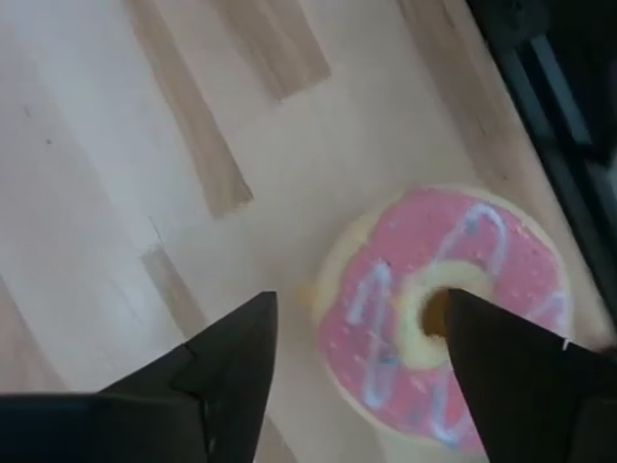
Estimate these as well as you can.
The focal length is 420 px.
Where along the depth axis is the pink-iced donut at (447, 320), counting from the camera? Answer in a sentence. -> The pink-iced donut at (447, 320) has a depth from the camera of 102 mm.
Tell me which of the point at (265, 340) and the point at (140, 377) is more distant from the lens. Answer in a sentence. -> Of the point at (265, 340) and the point at (140, 377), the one farther from the camera is the point at (265, 340).
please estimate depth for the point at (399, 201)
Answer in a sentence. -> Relative to the camera, the point at (399, 201) sits at a depth of 126 mm.
